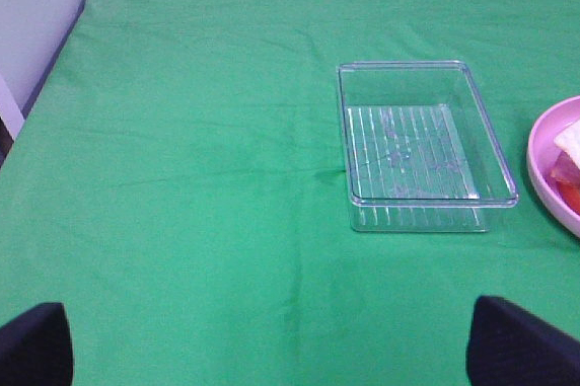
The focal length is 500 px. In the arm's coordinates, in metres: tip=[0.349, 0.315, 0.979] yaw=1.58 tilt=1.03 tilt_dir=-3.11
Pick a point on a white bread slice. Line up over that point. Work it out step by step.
White bread slice: at (576, 139)
Going straight down, the gripper lands: below the picture
Error right in the picture: about 0.272 m
Error up in the picture: about 0.274 m
Picture right, in the arm's axes = (cos(yaw), sin(yaw)) = (cos(1.58), sin(1.58)) = (-0.009, 1.000)
Picture up, in the arm's axes = (-sin(yaw), cos(yaw)) = (-1.000, -0.009)
Move = error right * picture right + error up * picture up = 0.272 * (-0.009, 1.000) + 0.274 * (-1.000, -0.009) = (-0.276, 0.270) m
Target = tip + move = (0.349, 0.315) + (-0.276, 0.270) = (0.073, 0.585) m
Distance to move = sqrt((-0.276)^2 + 0.270^2) = 0.386 m
Lined up before moving (within 0.02 m)? 0.386 >= 0.02, so no
